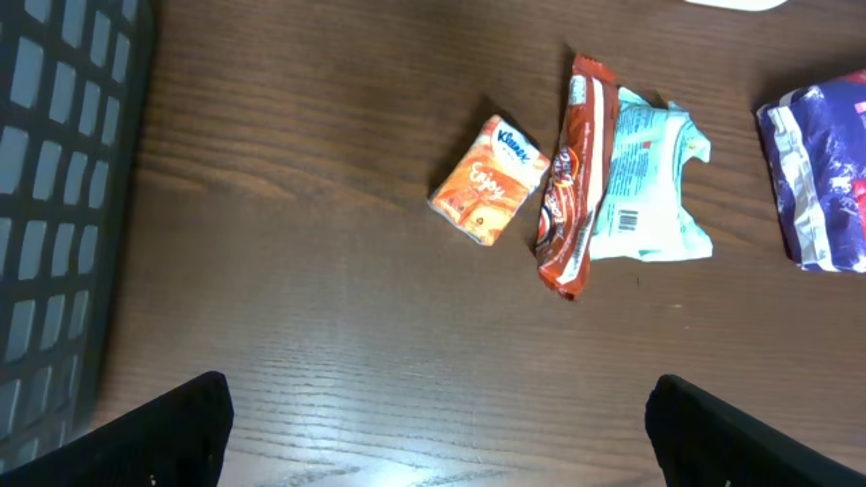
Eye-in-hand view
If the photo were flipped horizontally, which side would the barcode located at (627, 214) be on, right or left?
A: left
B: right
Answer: A
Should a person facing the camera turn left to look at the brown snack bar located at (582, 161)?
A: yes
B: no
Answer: A
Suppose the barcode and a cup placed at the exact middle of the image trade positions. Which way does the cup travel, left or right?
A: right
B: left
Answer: A
